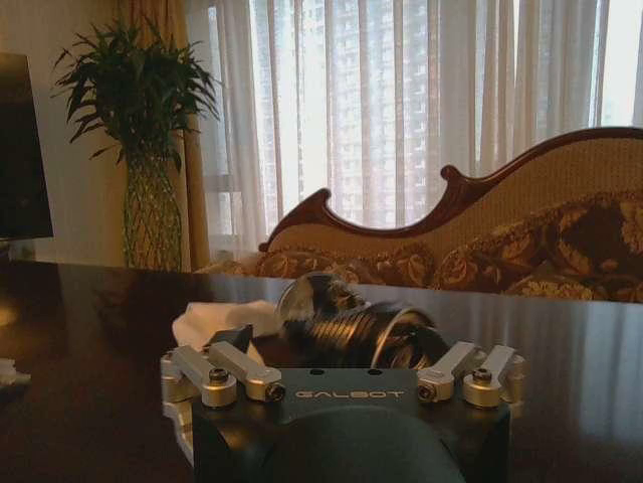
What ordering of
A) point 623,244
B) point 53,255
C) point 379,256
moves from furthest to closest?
point 53,255, point 379,256, point 623,244

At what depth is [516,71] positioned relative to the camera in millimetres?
1954

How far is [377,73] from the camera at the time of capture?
86.71 inches

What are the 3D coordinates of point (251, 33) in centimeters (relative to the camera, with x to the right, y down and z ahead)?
(-41.8, -133.0, 246.2)

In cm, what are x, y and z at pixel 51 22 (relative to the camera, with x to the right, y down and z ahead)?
(-157.8, -131.4, 230.3)

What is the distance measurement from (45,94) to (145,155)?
2.984ft

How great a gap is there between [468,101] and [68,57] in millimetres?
2388

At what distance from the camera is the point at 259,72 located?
2481mm

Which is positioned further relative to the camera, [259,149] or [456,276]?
[259,149]

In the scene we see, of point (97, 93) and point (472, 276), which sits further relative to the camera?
point (97, 93)

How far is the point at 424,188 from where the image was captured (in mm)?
2198

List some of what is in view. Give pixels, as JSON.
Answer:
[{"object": "bottle", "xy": [352, 326]}, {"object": "white scrap", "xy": [216, 320]}]

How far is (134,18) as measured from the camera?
2586 millimetres

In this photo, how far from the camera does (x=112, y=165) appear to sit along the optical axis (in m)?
2.689

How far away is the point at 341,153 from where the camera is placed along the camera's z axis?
7.710 ft

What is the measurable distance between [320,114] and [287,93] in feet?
0.861

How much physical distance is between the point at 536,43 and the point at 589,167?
944 mm

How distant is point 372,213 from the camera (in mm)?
2333
